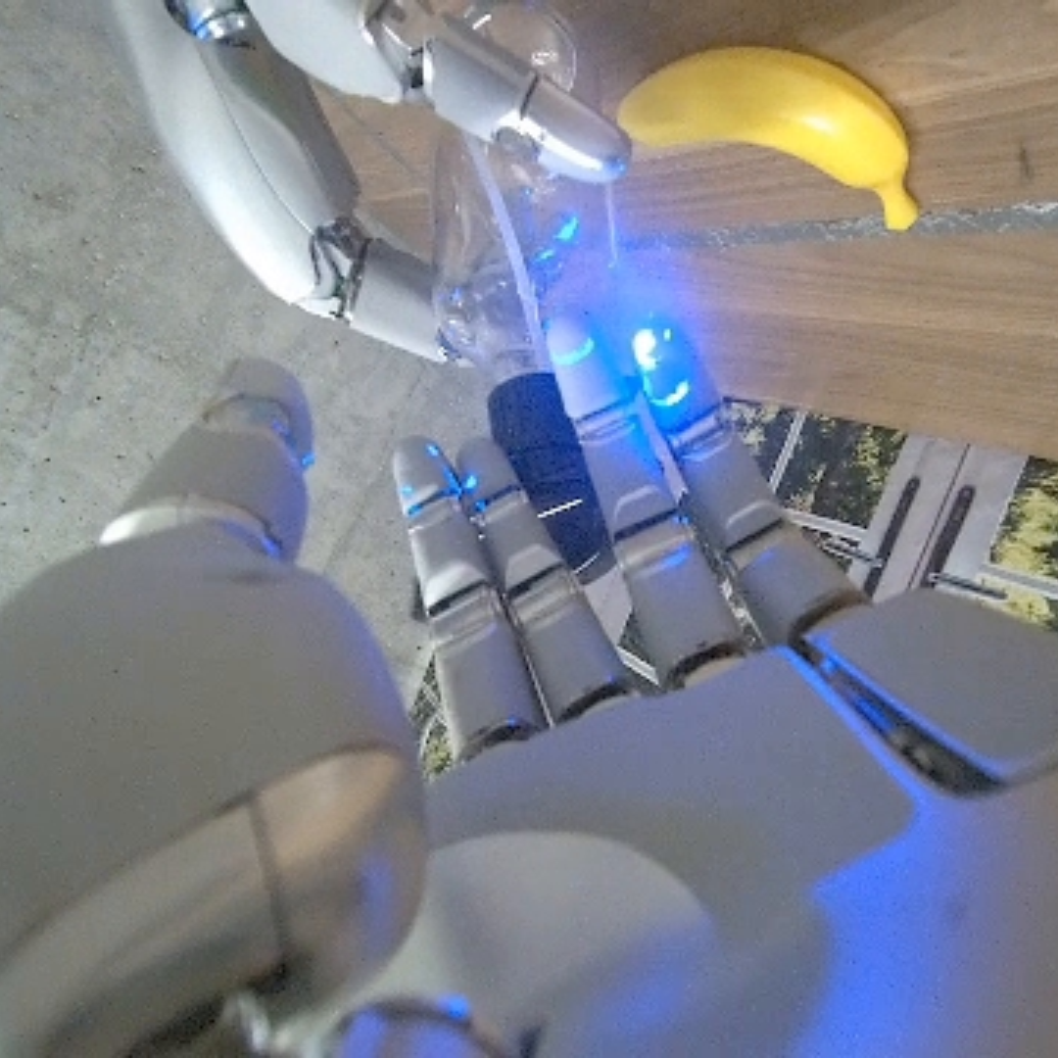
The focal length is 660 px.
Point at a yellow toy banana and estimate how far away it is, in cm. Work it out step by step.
Location: (774, 119)
Edges: (651, 75), (908, 160)
Span in the image = √((908 − 651)² + (160 − 75)²) = 271 px
Actual span ≈ 13.0 cm
Distance = focal length × actual span ÷ span in the image = 660 × 13.0 ÷ 271 = 31.7 cm
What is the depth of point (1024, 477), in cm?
52.3
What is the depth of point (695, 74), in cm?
31.4
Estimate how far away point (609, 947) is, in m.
0.053
